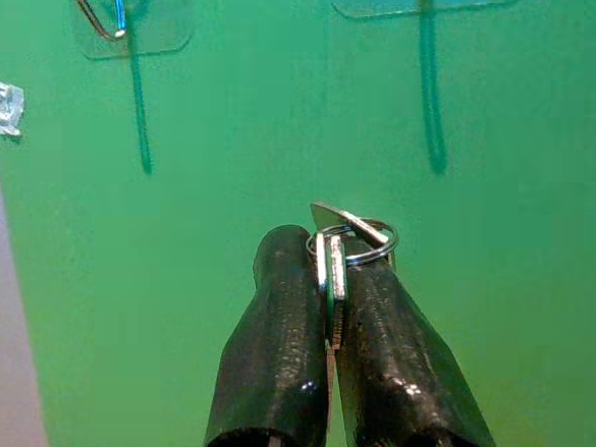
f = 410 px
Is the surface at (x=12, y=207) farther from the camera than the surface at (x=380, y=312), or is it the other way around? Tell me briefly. It would be the surface at (x=12, y=207).
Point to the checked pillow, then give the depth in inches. No checked pillow in view, so I can't say.
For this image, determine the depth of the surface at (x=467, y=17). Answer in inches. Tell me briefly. The camera is 5.4 inches from the surface at (x=467, y=17).
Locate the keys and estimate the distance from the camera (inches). (x=334, y=276), 3.1 inches
